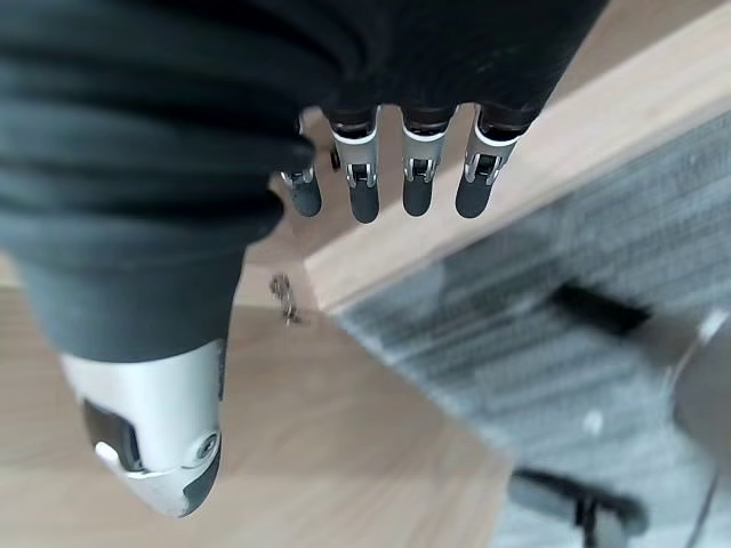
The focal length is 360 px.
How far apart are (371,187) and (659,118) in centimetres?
51.1

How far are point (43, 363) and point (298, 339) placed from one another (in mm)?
340

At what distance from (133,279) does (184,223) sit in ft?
0.037

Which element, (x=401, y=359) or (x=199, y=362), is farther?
(x=401, y=359)

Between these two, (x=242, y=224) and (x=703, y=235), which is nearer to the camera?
(x=242, y=224)

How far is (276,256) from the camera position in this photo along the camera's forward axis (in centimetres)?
58.9

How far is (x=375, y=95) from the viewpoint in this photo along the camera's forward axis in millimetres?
71

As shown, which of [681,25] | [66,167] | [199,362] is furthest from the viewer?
[681,25]

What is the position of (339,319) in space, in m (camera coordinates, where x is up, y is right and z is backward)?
(-0.056, -0.018, -0.722)

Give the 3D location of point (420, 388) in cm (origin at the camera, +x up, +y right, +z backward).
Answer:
(-17.4, 12.9, -64.3)

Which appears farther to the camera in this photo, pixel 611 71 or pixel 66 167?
pixel 611 71

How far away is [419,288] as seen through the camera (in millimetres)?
656

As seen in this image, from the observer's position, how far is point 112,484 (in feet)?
1.022

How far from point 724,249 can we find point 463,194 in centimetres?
53.8

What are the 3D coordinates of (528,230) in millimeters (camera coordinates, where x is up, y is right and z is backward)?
(99, 289, -581)

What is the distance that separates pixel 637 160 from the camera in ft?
1.706

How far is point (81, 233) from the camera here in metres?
0.046

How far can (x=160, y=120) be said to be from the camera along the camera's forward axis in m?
0.042

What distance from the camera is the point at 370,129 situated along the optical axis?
0.396 ft

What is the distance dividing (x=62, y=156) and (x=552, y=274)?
630 millimetres

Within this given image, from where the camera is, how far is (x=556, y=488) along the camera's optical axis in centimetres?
55.3

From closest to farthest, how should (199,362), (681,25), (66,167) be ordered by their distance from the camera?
(66,167)
(199,362)
(681,25)
